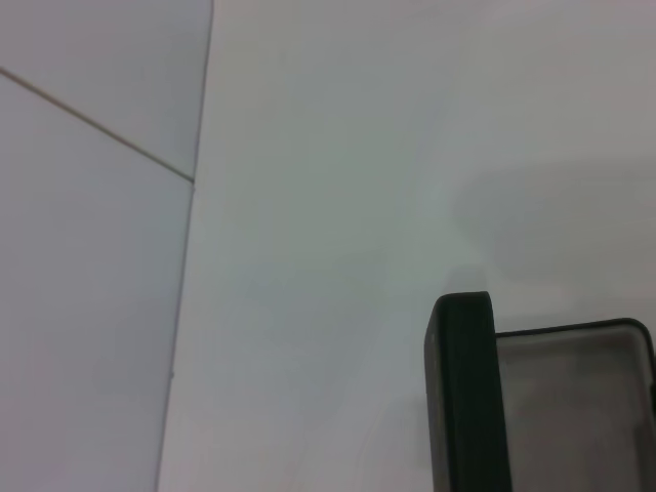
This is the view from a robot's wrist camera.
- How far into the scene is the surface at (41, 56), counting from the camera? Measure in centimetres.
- Around 36 cm.
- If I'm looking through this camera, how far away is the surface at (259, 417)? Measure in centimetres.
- Around 34 cm.
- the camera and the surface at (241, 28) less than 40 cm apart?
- No.
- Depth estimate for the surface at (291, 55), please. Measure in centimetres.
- Around 44 cm.
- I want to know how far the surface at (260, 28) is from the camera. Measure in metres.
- Around 0.48 m.
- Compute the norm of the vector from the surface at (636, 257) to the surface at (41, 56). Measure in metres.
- Around 0.33 m.
